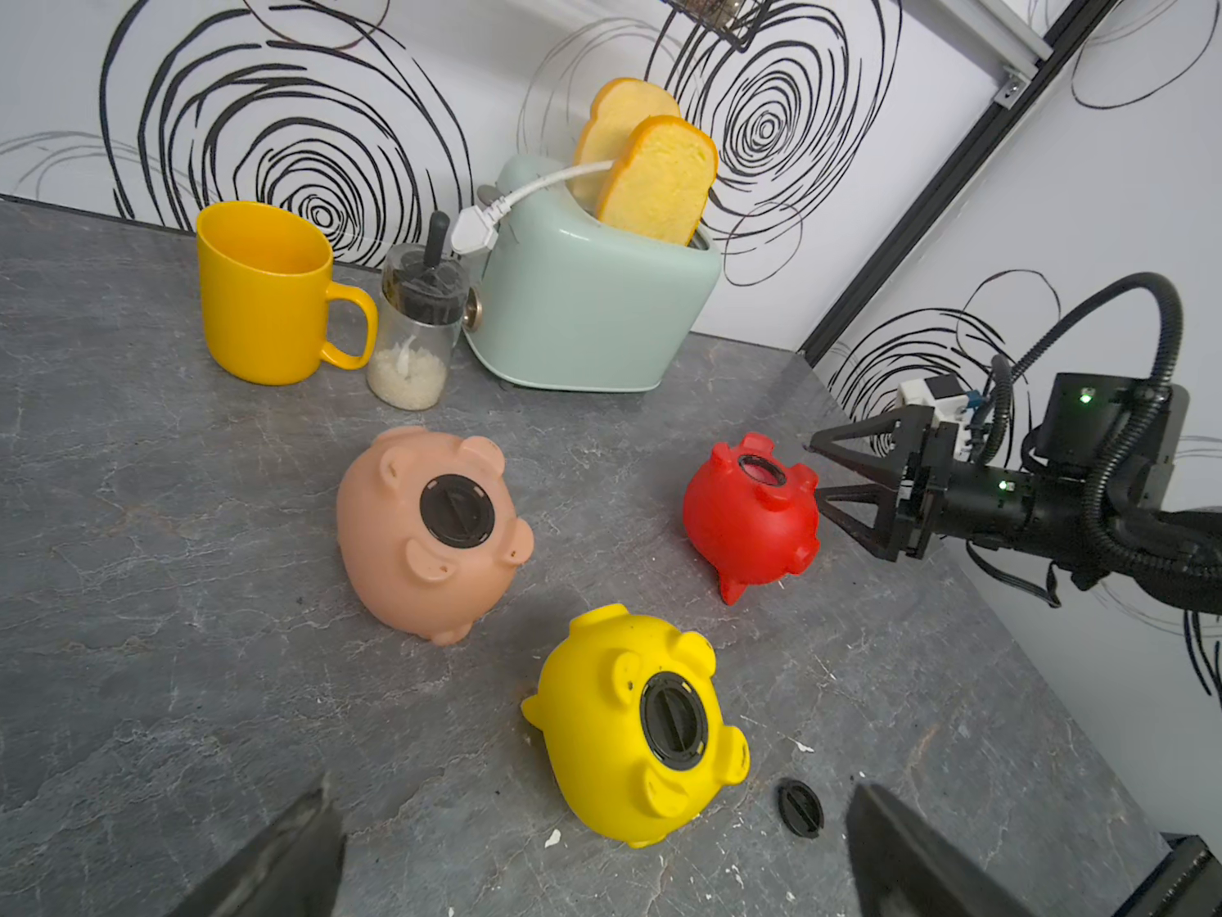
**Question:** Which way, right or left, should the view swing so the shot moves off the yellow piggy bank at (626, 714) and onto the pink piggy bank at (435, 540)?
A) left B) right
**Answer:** A

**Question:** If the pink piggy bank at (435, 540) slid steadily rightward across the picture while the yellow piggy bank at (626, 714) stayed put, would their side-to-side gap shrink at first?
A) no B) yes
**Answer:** B

